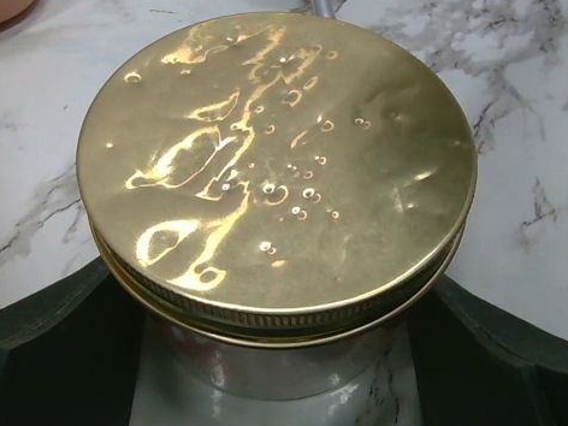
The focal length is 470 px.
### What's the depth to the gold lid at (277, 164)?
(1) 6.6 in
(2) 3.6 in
(2)

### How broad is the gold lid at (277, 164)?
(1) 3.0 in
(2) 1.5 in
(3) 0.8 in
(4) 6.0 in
(1)

